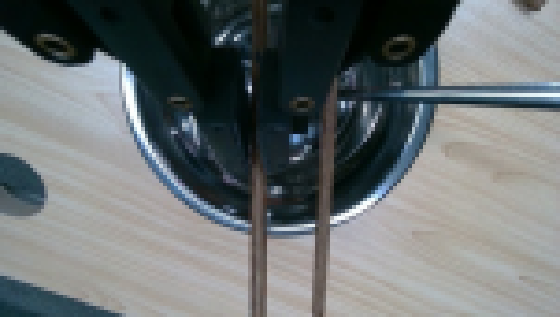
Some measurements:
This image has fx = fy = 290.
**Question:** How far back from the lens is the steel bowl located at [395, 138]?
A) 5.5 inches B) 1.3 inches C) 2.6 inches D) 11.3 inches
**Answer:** A

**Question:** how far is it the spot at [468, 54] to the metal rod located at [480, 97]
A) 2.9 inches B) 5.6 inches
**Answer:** A

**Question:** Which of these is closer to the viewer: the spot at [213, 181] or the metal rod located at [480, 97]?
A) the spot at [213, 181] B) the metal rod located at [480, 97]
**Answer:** B

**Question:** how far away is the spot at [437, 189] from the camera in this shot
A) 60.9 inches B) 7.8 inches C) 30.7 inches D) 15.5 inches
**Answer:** B

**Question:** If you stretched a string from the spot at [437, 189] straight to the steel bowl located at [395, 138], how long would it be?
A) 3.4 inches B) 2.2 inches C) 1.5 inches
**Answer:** A

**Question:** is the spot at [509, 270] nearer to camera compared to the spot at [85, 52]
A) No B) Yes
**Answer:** A

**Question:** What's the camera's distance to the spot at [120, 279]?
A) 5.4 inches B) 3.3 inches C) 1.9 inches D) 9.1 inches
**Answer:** D

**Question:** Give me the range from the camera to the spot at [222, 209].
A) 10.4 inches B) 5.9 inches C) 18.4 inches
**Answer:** B

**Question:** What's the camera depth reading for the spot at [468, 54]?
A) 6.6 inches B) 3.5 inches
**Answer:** A

